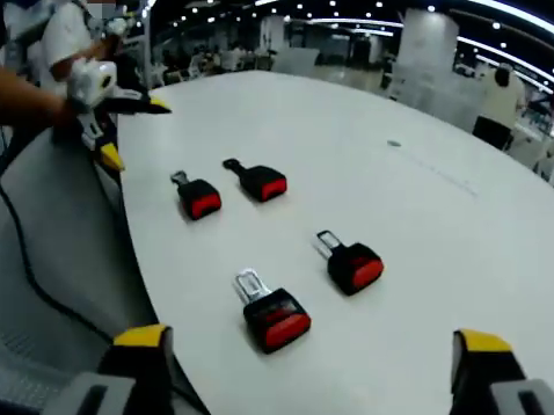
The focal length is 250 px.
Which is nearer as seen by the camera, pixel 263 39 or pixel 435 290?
pixel 435 290

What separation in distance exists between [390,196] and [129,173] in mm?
504

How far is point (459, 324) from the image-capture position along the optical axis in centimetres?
19.3

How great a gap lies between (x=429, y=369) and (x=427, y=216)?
0.251 metres

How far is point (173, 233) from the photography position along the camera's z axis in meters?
0.305

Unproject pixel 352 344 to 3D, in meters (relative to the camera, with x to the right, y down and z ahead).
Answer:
(0.068, 0.126, 0.191)

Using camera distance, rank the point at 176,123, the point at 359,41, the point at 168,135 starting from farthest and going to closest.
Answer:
the point at 359,41, the point at 176,123, the point at 168,135

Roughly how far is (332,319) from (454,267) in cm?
19.2

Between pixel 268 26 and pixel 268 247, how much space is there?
618.6cm

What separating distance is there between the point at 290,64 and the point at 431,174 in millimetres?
1492

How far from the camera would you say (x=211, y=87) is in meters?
1.200

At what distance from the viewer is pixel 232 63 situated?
150.92 inches

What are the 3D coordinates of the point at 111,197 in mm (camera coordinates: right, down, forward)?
(-305, -23, 376)

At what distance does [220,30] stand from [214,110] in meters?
5.321

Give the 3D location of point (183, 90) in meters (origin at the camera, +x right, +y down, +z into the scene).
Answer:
(-0.528, -0.649, 1.185)

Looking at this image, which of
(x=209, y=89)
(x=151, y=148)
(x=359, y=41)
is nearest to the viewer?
(x=151, y=148)

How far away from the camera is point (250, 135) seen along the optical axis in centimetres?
58.1

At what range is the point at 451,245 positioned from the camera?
0.954ft

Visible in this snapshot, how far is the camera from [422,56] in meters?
3.148

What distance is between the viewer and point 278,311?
188 millimetres

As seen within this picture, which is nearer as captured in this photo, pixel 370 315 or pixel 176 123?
pixel 370 315

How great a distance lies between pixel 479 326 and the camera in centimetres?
18.5

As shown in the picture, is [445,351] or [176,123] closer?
[445,351]
